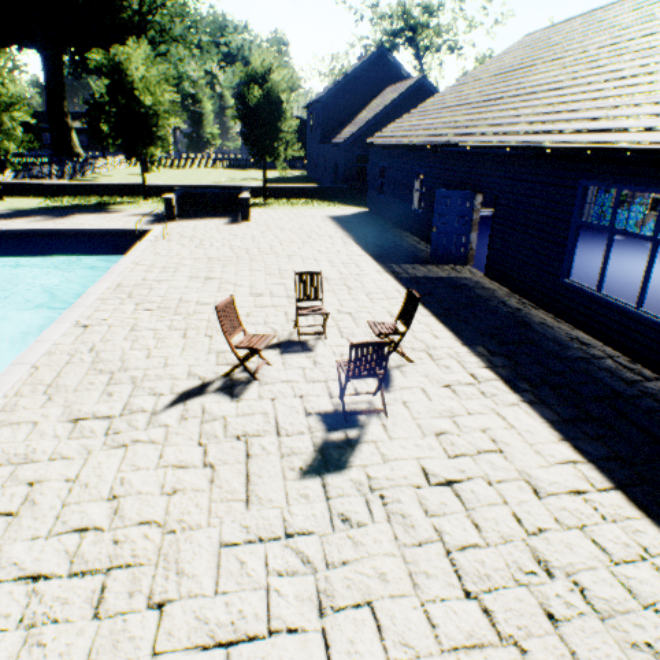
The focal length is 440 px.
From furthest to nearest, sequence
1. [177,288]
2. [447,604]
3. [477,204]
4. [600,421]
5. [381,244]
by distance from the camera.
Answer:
[381,244] → [477,204] → [177,288] → [600,421] → [447,604]

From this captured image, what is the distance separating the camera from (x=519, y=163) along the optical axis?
997 centimetres

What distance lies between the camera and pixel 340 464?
4.99 metres

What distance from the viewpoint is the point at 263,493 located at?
4.61 metres

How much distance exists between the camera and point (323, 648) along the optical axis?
3.27 meters

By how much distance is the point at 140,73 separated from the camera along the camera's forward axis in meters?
21.9

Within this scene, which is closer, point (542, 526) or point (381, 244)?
point (542, 526)

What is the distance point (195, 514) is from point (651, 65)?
11167 mm

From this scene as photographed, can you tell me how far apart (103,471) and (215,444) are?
1156 mm

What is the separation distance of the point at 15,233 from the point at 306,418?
16.2 meters

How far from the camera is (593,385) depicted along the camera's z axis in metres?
6.60

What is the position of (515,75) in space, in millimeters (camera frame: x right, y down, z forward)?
(6151, -8421, 13639)

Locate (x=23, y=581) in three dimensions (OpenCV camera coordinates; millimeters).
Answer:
(-2420, 1979, 3768)

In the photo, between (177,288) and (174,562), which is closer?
(174,562)

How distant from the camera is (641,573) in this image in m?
3.76

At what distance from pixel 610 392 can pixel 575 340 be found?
6.29 ft

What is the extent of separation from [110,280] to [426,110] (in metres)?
15.0

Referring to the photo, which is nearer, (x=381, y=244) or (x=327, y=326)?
(x=327, y=326)

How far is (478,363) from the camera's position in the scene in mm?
7227

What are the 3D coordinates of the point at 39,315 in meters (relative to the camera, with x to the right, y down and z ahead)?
(-9.71, -0.54, 15.22)

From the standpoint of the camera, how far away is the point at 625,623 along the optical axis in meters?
3.38

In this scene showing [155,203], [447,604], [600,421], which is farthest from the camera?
[155,203]

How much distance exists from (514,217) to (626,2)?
27.0 feet
